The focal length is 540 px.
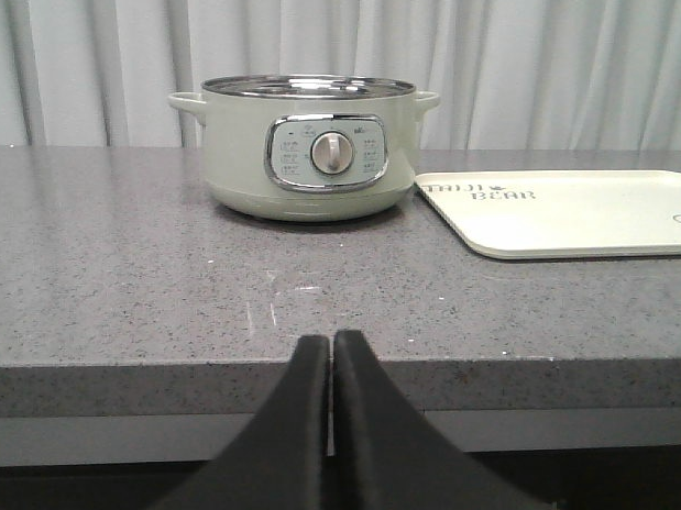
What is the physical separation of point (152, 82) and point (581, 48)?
0.711 metres

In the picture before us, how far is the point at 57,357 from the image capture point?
0.343 meters

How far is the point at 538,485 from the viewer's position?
416 mm

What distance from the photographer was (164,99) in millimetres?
886

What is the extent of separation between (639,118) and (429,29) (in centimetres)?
40.9

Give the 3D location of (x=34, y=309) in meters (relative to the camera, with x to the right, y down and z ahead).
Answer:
(-0.223, 0.040, 0.398)

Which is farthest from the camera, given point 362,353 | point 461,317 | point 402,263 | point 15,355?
point 402,263

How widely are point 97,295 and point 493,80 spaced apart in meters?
0.734

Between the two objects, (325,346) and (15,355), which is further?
(15,355)

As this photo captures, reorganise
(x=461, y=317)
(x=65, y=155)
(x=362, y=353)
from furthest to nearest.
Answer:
(x=65, y=155), (x=461, y=317), (x=362, y=353)

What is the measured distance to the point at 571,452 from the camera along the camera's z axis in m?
0.406

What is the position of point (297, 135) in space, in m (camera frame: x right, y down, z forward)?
(-0.040, -0.111, 0.501)

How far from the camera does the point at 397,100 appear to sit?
0.539 metres

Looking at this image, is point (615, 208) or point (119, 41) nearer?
point (615, 208)

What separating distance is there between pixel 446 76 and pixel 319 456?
899mm

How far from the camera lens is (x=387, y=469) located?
0.069m

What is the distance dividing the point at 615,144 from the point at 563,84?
15.1cm

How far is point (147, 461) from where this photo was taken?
0.381 meters

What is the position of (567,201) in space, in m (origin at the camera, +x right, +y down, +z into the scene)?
(0.267, -0.063, 0.651)

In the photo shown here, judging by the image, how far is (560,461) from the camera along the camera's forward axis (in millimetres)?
408

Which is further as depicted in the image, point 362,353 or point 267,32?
point 267,32

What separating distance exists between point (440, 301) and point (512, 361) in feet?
0.266

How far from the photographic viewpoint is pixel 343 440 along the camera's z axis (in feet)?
0.322
